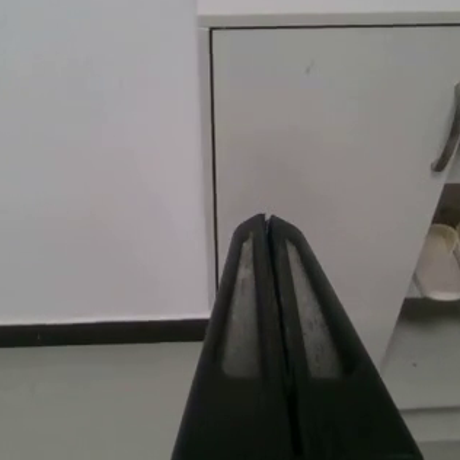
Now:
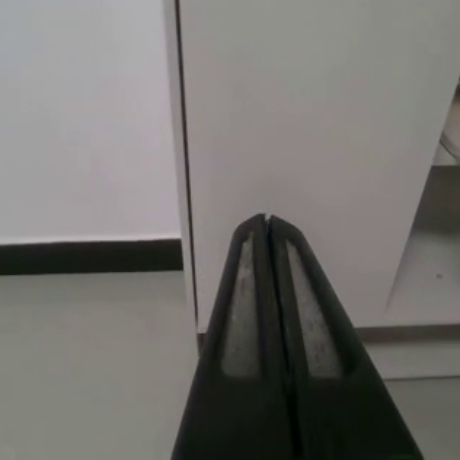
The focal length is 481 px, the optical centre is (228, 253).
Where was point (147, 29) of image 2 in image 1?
[182, 177]
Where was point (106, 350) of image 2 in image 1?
[144, 416]
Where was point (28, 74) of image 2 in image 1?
[85, 207]
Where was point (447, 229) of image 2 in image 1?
[423, 317]
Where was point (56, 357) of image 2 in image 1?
[103, 423]
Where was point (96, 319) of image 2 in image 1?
[134, 388]
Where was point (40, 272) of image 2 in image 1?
[84, 344]
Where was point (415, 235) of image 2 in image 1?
[401, 320]
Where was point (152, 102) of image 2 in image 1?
[183, 224]
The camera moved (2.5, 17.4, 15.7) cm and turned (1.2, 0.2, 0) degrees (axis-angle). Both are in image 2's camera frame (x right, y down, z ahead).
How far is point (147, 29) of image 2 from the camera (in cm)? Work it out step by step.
Same point in image 1: (182, 177)
Lens distortion: small
Without the rotation = (182, 177) rotated by (-1.2, -0.2, 0) degrees = (180, 187)
Shift in y = 187 - 29 = 158 px
Pixels from centre = 187 - 253 = -66 px
Depth = (focal length * move down - pixels from centre * move ahead) / shift = (481 * 17.4 - (-66) * 15.7) / 158 = (8369.4 - (-1036.2)) / 158 = 9405.6 / 158 = 59.5 cm
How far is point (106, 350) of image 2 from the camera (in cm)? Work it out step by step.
Same point in image 1: (144, 416)
Lens distortion: small
Without the rotation = (144, 416) rotated by (-1.2, -0.2, 0) degrees = (142, 427)
Shift in y = 427 - 350 = 77 px
Pixels from centre = 427 - 253 = 174 px
Depth = (focal length * move down - pixels from centre * move ahead) / shift = (481 * 17.4 - 174 * 15.7) / 77 = (8369.4 - 2731.8) / 77 = 5637.6 / 77 = 73.2 cm
